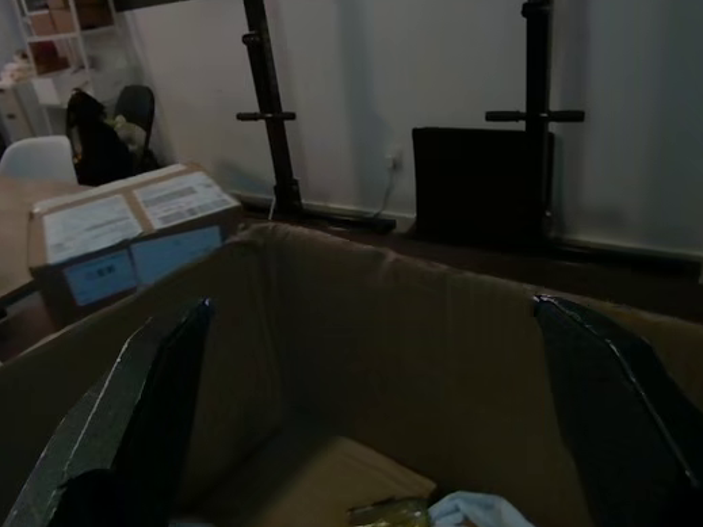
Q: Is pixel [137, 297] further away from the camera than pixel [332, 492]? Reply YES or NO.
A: NO
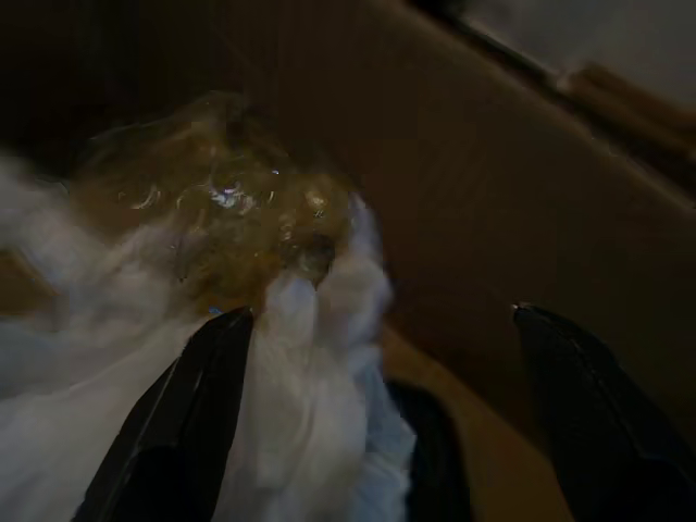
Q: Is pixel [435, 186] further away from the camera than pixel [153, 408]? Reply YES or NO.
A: YES
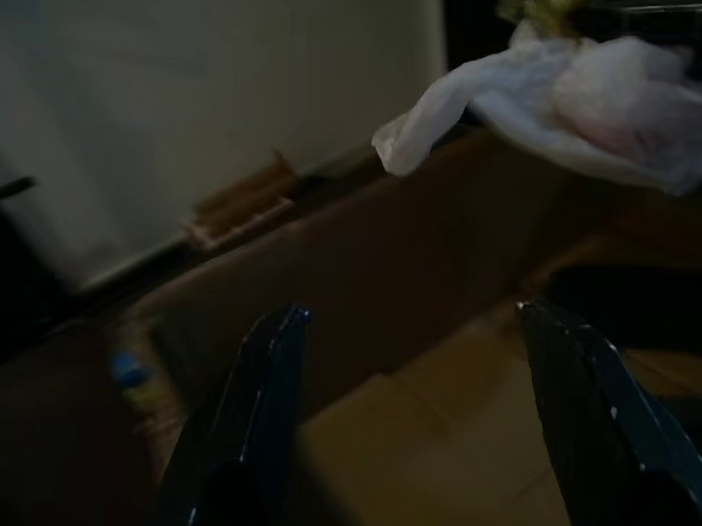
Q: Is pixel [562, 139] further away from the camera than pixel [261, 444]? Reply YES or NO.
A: YES
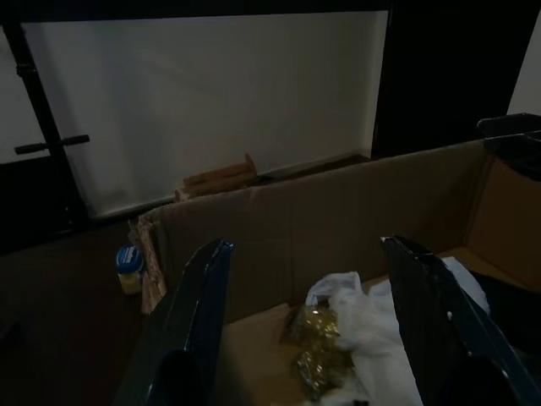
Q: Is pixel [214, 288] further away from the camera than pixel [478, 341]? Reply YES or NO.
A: YES
